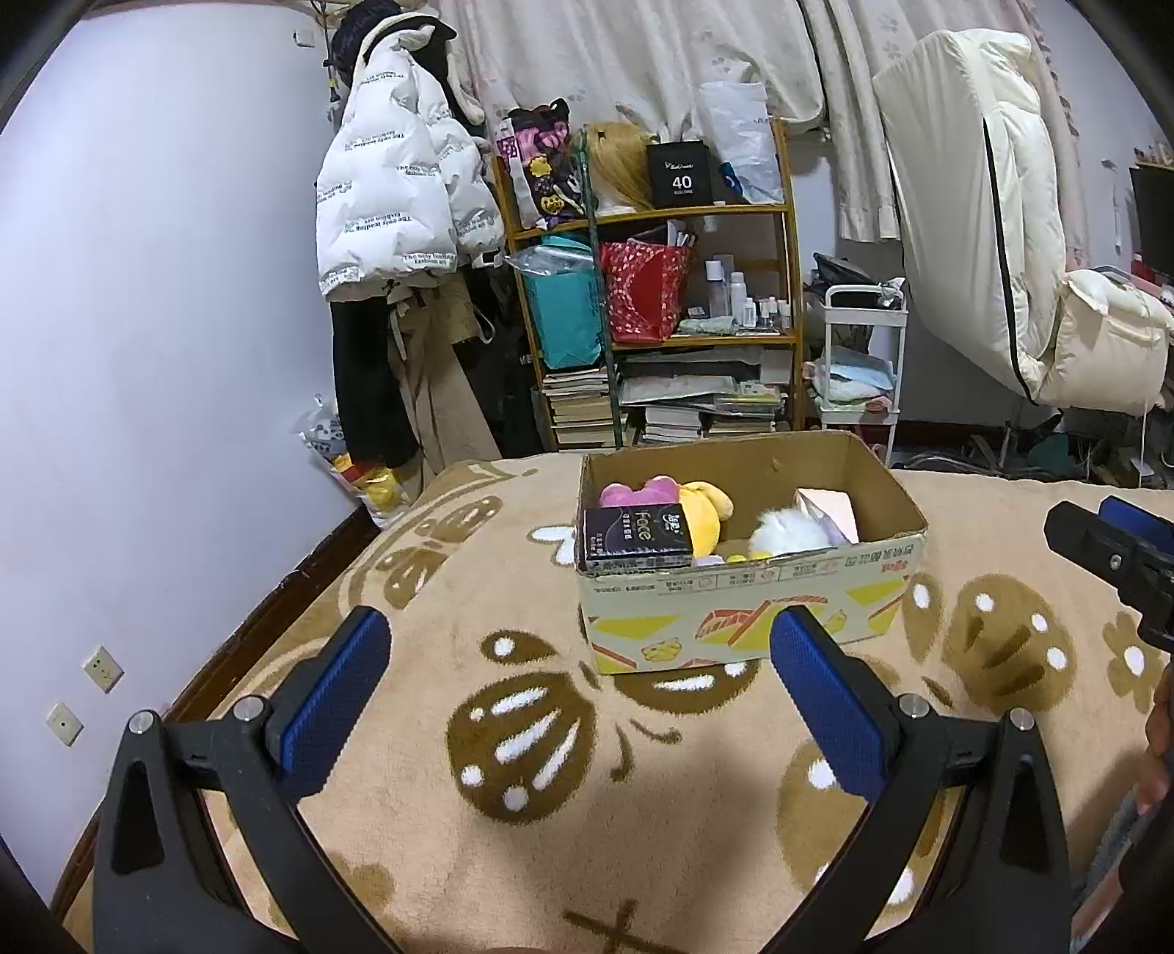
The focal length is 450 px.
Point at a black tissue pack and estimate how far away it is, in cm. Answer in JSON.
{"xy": [637, 540], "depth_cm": 26.4}
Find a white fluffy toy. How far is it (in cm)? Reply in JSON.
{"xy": [789, 533], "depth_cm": 26.8}
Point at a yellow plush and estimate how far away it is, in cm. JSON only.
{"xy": [710, 514], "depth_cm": 36.0}
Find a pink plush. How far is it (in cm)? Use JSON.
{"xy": [662, 492], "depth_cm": 32.6}
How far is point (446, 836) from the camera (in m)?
0.22
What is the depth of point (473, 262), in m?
0.97
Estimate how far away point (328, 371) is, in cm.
114.2
